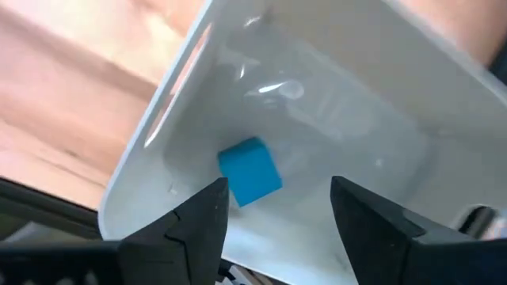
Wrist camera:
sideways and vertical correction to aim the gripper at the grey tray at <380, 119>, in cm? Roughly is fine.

Aiming the tool tip at the grey tray at <380, 119> without moving forward requires 8 cm right and 0 cm up.

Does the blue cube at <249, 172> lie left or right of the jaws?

In this image, the blue cube at <249, 172> sits on the gripper's left.

